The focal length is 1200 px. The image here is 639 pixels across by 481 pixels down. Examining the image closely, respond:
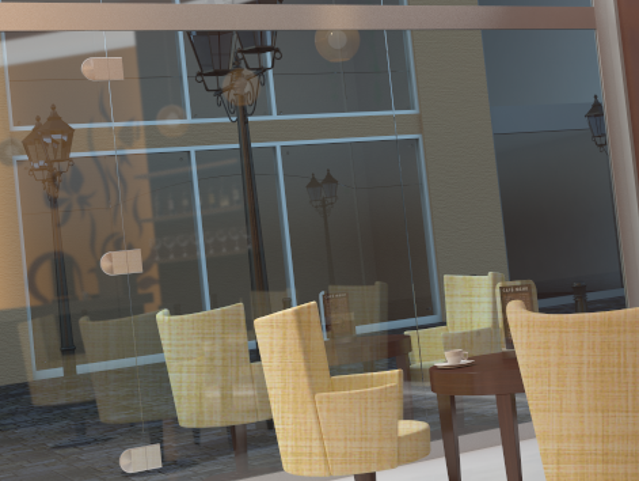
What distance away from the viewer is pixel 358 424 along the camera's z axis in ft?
15.6

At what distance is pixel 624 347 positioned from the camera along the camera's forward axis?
290 centimetres

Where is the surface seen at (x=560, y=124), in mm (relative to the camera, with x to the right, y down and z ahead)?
(1518, -730, 7457)

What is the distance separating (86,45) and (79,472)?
2.15 metres

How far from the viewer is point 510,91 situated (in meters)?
7.32

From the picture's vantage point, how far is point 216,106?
6542 millimetres

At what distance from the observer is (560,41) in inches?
295

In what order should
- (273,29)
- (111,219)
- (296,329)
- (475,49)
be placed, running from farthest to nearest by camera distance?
(475,49)
(273,29)
(111,219)
(296,329)

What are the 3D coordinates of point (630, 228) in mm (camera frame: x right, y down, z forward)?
(2000, -72, 7616)

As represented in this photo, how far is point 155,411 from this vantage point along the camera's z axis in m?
6.31

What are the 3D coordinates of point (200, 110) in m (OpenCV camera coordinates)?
(-0.63, -0.69, 6.50)

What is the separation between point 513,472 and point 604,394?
6.25ft

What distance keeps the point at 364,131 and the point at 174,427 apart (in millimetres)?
1952

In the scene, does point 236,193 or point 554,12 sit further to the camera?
point 554,12

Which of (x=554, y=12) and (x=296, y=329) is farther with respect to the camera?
(x=554, y=12)

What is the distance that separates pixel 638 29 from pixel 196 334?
338 cm

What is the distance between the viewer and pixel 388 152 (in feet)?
22.8

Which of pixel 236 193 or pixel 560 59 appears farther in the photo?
pixel 560 59

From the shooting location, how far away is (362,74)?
6.91 m

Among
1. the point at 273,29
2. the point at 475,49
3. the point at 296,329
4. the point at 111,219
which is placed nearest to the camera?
the point at 296,329

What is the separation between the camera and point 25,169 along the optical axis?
20.1ft

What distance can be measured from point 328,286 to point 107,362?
4.20ft

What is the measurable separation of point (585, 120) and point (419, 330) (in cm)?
179
